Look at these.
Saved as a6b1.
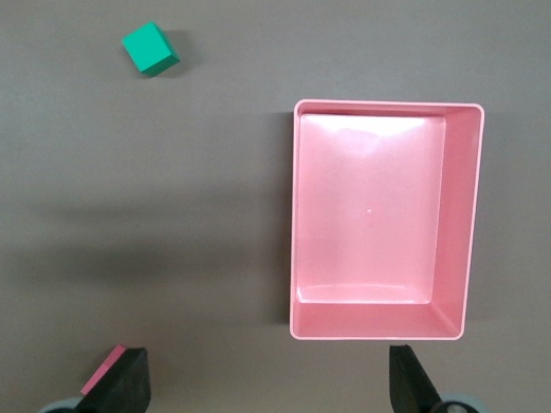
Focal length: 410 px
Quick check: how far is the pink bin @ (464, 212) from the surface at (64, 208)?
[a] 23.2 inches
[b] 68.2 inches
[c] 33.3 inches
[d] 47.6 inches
[a] 23.2 inches

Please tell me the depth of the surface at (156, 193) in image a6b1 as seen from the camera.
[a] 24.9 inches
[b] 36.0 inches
[a] 24.9 inches

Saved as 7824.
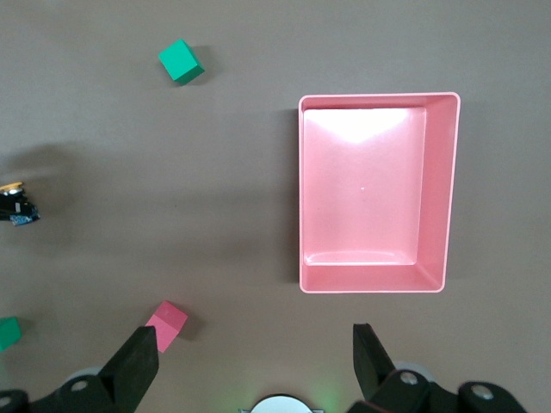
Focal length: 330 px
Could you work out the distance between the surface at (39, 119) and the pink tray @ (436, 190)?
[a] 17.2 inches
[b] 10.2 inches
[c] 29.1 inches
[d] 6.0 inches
[c] 29.1 inches

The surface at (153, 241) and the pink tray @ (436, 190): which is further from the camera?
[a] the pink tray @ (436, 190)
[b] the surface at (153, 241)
[b] the surface at (153, 241)

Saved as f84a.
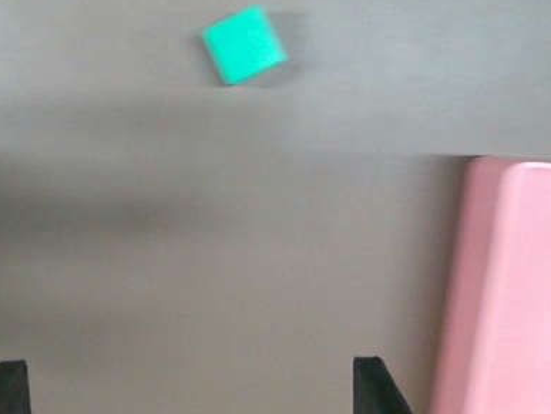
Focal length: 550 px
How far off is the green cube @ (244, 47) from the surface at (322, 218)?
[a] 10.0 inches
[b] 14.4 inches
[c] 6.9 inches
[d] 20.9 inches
[c] 6.9 inches

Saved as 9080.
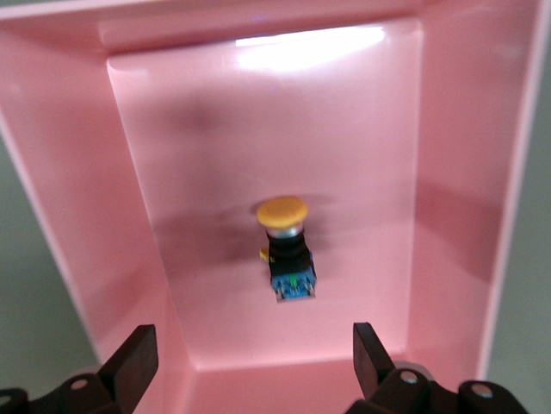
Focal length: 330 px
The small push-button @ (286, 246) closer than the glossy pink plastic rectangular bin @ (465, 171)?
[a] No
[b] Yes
[a] No

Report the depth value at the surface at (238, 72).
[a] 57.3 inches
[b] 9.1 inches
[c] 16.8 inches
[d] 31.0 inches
[b] 9.1 inches

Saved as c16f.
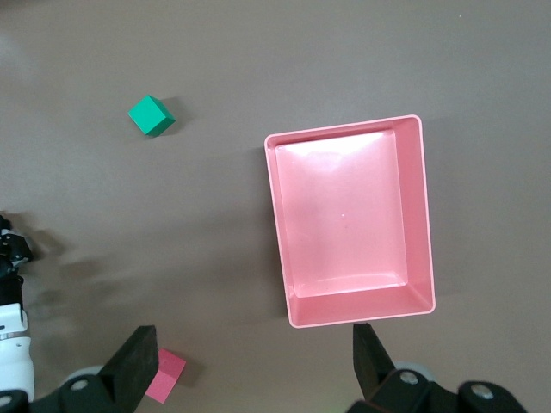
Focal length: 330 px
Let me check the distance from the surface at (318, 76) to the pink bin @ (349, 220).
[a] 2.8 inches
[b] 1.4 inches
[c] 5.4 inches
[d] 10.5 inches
[d] 10.5 inches

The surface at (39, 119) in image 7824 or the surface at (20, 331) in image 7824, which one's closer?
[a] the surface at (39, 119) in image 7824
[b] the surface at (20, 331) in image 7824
[a] the surface at (39, 119) in image 7824

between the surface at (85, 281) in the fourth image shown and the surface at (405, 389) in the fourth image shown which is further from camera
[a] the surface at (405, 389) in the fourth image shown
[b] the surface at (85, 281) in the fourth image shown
[b] the surface at (85, 281) in the fourth image shown

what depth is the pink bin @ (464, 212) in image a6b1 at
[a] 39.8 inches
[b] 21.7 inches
[b] 21.7 inches

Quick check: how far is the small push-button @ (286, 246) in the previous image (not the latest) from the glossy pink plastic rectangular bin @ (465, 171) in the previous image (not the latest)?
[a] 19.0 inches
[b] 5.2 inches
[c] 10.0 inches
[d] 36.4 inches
[b] 5.2 inches

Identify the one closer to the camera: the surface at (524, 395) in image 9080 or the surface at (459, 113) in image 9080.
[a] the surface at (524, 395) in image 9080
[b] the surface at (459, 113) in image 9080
[b] the surface at (459, 113) in image 9080

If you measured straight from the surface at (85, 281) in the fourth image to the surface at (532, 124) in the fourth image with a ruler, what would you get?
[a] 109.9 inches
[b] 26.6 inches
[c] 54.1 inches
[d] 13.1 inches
[d] 13.1 inches

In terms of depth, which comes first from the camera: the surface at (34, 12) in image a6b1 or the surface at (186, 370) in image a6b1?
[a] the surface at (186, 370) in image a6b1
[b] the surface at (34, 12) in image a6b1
[b] the surface at (34, 12) in image a6b1

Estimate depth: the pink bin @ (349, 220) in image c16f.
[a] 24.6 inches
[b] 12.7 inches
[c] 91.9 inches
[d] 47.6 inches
[a] 24.6 inches

